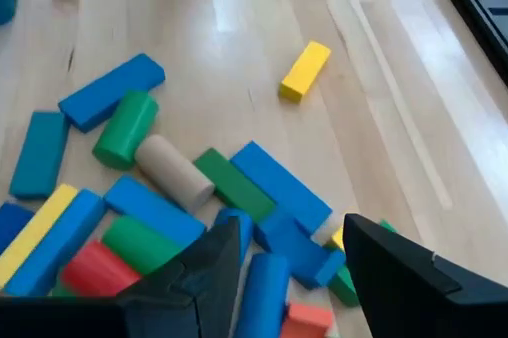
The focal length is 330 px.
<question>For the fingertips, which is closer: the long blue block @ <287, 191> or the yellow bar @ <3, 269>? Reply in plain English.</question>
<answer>Among the long blue block @ <287, 191> and the yellow bar @ <3, 269>, the end effector's fingertips are closer to the long blue block.</answer>
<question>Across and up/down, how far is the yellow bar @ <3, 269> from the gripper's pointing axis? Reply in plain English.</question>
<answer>In the end effector's frame, pointing the fingers straight at the yellow bar @ <3, 269> calls for a shift of 0.167 m to the left and 0.064 m down.</answer>
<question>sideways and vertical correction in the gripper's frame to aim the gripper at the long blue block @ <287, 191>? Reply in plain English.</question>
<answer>The alignment correction needed for the long blue block @ <287, 191> in the gripper frame is 0.012 m to the right and 0.044 m down.</answer>
